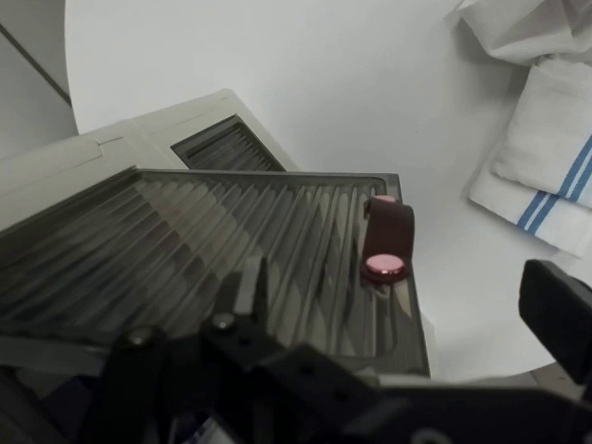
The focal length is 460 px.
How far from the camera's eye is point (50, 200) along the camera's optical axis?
0.270m

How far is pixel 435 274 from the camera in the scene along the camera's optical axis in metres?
0.662

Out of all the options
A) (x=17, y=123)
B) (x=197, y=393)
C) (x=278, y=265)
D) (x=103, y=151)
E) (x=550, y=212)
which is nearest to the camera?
(x=197, y=393)

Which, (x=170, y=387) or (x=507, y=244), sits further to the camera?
(x=507, y=244)

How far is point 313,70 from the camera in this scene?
1.975 ft

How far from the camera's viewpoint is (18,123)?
75.8cm

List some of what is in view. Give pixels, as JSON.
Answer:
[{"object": "brown strap handle", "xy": [389, 231]}]

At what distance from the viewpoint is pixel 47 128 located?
80.4 centimetres

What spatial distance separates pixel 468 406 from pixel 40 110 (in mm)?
896

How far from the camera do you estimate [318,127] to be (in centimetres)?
62.5

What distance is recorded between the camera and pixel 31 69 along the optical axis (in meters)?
0.859

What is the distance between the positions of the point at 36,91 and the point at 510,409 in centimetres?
93.5

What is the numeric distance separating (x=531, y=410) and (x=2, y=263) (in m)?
0.229

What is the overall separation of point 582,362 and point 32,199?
10.56 inches

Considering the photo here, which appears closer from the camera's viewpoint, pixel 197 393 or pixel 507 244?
pixel 197 393

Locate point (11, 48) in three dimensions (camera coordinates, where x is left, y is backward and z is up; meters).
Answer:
(0.513, -0.849, 0.314)

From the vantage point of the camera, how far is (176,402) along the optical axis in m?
0.111

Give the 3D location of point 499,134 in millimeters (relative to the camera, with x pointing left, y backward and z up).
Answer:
(-257, -581, 111)
